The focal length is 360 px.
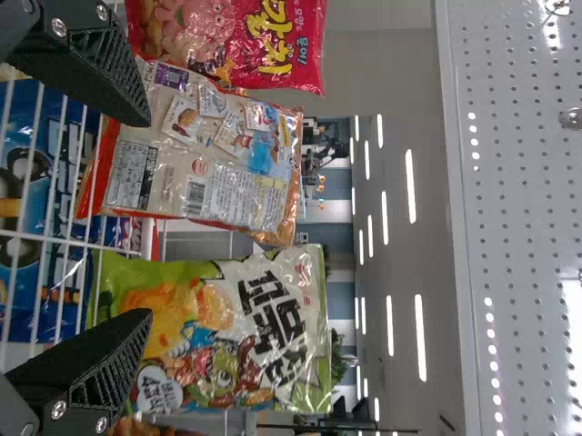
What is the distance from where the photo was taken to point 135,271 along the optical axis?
1.104ft

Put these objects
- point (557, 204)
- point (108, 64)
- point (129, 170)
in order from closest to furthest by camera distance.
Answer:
point (108, 64) < point (129, 170) < point (557, 204)

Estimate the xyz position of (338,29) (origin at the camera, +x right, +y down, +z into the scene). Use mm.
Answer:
(212, -909, 1730)

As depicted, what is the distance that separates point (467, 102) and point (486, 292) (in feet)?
0.712

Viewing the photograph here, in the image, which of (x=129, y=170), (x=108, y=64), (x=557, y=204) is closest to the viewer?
(x=108, y=64)

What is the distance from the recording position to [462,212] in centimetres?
38.7

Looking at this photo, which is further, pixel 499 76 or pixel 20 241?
pixel 499 76

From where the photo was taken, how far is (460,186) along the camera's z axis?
39.3cm

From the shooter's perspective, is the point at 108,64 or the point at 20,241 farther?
the point at 20,241

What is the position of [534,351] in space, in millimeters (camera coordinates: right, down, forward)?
(236, 134, 351)

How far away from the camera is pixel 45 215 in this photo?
13.67 inches

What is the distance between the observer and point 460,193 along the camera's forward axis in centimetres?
39.2

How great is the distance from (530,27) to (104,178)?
0.505m

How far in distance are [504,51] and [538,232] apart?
0.219 meters

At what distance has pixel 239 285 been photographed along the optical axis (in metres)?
0.348

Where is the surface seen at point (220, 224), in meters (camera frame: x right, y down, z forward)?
(-0.077, 0.009, 0.373)

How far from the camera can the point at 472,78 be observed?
418 mm

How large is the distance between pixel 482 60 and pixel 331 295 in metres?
7.509

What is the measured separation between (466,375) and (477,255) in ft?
0.397

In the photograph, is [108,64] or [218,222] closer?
[108,64]

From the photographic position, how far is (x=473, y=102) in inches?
16.24

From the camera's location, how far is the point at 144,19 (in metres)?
0.363

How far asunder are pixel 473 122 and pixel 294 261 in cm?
25.9
